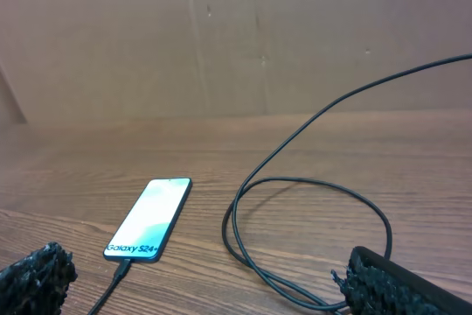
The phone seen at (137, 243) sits 27.7cm from the gripper's fingertips.
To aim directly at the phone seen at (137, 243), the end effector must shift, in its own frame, down.
